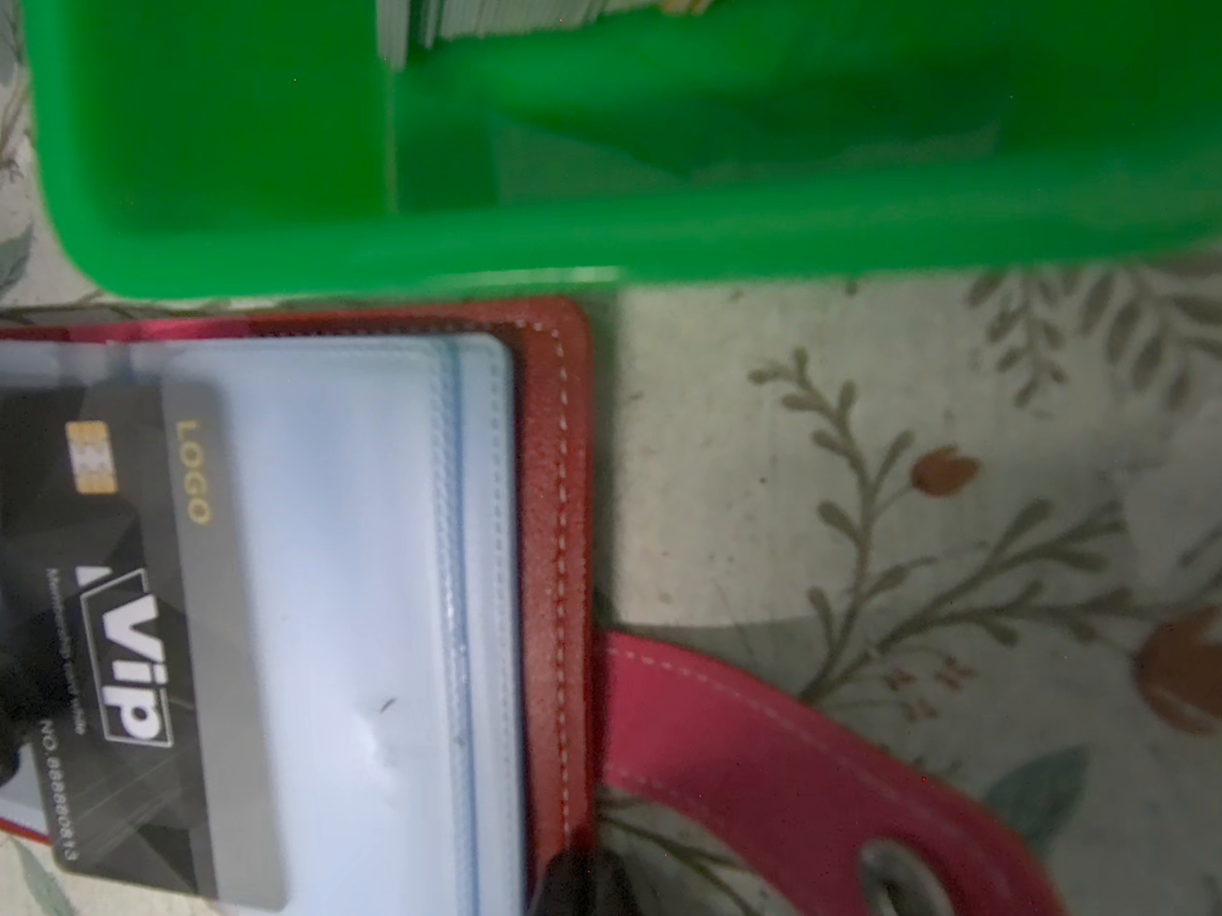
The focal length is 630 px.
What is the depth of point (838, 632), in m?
0.079
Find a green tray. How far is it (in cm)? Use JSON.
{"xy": [848, 126], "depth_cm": 7.1}
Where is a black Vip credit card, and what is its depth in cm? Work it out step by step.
Position in the image: (106, 481)
Edges: (89, 387), (163, 888)
Span in pixels = √((163 - 89)² + (888 - 387)²) = 506 px
True span ≈ 8.7 cm
Depth = focal length × true span / span in pixels = 630 × 8.7 / 506 = 10.8 cm
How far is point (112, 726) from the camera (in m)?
0.113
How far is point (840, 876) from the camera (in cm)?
8.2
